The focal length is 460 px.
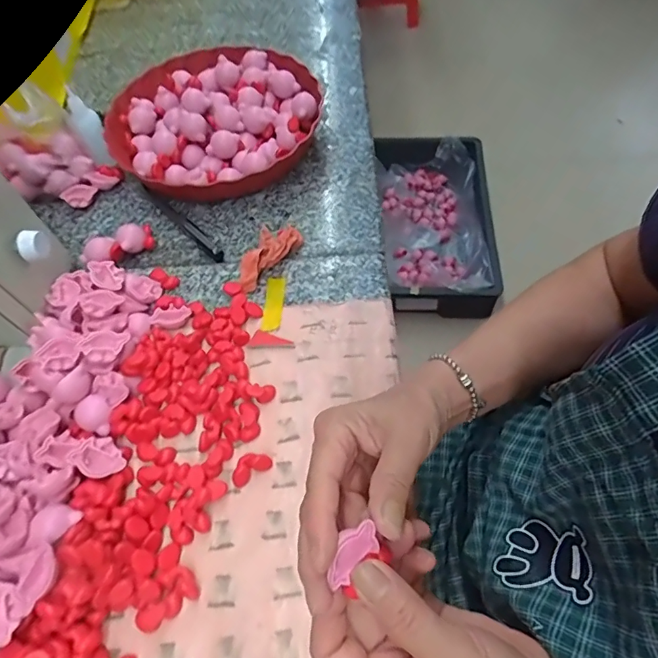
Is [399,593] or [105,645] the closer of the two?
[399,593]

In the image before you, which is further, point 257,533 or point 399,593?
point 257,533

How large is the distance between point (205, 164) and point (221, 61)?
13.7cm

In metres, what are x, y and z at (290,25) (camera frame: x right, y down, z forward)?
(-0.061, -0.478, 0.732)

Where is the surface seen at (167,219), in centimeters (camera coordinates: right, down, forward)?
(-18.1, -12.4, 52.3)

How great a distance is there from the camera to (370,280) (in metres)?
0.448

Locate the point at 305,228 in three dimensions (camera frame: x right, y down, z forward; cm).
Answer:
(-2.6, -10.8, 50.0)

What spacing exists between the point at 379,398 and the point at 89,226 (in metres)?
0.413

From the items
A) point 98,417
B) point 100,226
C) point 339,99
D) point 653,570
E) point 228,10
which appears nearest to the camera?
point 653,570

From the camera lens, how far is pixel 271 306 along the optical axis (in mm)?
437

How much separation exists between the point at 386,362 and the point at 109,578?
25.2cm

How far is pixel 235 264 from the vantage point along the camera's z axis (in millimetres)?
473

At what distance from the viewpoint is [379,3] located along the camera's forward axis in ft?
7.194

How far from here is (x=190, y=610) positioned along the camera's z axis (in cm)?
31.1

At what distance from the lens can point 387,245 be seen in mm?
1470

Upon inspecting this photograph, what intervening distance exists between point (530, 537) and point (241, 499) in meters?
0.202

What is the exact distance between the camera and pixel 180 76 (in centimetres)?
56.5

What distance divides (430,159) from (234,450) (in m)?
1.405

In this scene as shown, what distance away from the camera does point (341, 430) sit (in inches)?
11.10

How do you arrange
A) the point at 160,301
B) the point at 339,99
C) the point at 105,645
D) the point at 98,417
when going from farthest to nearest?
1. the point at 339,99
2. the point at 160,301
3. the point at 98,417
4. the point at 105,645

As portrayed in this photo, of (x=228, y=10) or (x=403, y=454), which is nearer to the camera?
(x=403, y=454)

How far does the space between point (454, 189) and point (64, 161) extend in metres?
1.277

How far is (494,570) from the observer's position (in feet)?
0.980
